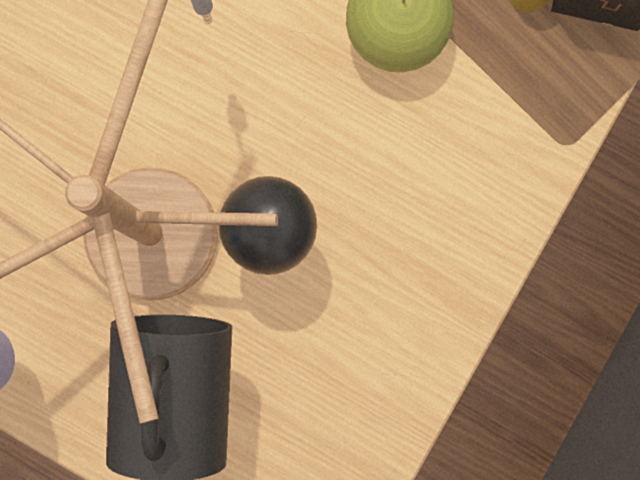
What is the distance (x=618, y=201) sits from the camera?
5.289 feet

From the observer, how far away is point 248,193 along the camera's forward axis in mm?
661

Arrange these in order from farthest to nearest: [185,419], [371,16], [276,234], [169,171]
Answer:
[169,171], [371,16], [276,234], [185,419]

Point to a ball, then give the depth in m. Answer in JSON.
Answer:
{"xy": [270, 240], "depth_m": 0.653}

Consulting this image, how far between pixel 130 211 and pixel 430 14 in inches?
10.07

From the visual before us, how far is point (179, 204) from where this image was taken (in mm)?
760

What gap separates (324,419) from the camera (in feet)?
2.489

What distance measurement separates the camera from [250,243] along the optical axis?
2.150 feet

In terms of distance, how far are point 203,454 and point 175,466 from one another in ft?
0.062

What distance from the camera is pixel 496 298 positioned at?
0.767 metres

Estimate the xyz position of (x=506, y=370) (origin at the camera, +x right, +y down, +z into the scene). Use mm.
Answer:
(291, 204, 1587)

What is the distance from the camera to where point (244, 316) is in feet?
2.514

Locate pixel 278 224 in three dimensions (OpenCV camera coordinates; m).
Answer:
(-0.027, -0.010, 0.652)

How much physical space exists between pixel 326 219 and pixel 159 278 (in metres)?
0.133

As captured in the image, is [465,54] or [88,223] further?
[465,54]

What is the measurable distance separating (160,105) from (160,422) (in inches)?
10.82

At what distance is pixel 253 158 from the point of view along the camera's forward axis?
0.778 metres
